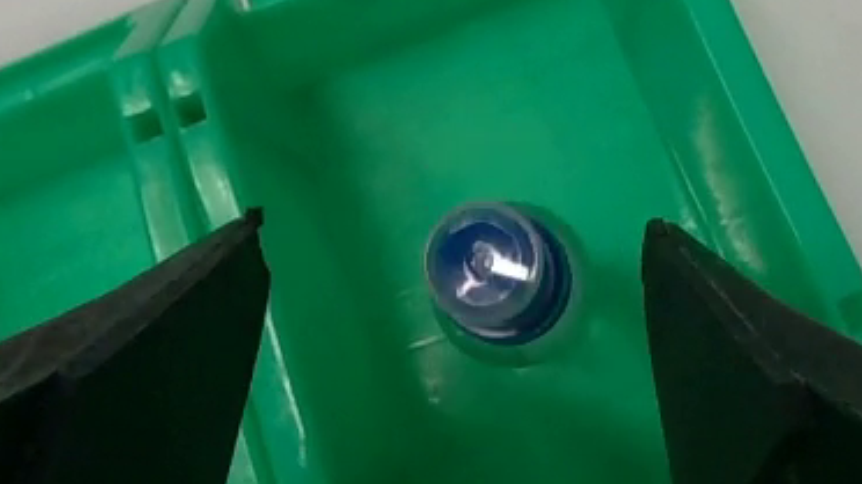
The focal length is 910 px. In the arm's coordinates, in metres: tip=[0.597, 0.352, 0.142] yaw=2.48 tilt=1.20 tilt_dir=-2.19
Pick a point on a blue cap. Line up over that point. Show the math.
Blue cap: at (494, 265)
Where the gripper would land: (509, 322)
Offset right in the image ≈ 0.007 m
Offset up in the image ≈ -0.004 m
Image right, in the arm's axes = (cos(yaw), sin(yaw)) = (cos(2.48), sin(2.48)) = (-0.789, 0.614)
Image up, in the arm's axes = (-sin(yaw), cos(yaw)) = (-0.614, -0.789)
Move = offset right × image right + offset up × image up = 0.007 × (-0.789, 0.614) + (-0.004) × (-0.614, -0.789) = (-0.003, 0.007) m
New position = tip + move = (0.597, 0.352) + (-0.003, 0.007) = (0.594, 0.359) m
Distance to move = √((-0.003)² + 0.007²) = 0.008 m
Already lined up (within 0.02 m)? 0.008 < 0.02, so yes
